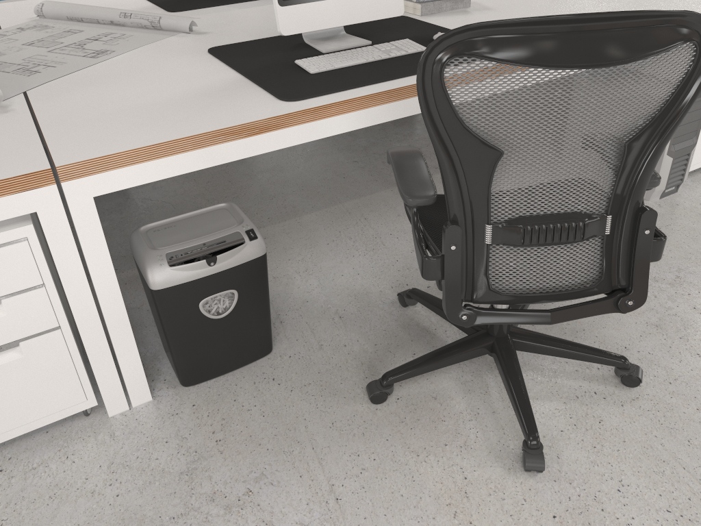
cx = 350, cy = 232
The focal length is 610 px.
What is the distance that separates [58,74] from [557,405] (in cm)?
184

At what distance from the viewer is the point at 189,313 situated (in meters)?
1.67

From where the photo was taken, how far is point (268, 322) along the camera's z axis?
1.85 metres

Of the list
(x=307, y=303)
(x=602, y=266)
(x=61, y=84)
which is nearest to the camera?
(x=602, y=266)

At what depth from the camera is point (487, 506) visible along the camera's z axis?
4.76 ft

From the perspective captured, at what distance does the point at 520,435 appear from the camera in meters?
1.62

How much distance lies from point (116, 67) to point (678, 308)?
2051 millimetres

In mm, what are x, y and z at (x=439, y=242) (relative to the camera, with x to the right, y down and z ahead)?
(225, 25, 1539)

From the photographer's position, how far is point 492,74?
114cm

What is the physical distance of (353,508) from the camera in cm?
146

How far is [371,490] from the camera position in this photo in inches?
59.1

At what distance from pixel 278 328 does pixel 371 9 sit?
1137 mm

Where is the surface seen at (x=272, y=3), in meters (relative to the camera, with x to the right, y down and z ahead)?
(-0.37, -1.07, 2.84)

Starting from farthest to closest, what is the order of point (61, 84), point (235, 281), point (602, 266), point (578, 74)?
point (61, 84) > point (235, 281) > point (602, 266) > point (578, 74)

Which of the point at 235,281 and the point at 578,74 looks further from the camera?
the point at 235,281

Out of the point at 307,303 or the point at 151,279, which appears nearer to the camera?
the point at 151,279

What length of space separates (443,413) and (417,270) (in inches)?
27.2

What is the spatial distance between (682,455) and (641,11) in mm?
1124

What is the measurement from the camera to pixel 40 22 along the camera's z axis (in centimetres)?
267

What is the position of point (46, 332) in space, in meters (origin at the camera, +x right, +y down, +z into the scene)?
(-0.76, 0.25, 1.52)

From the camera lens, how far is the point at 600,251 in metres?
1.49

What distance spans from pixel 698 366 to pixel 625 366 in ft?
0.90

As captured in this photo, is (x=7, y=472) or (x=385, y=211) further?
(x=385, y=211)
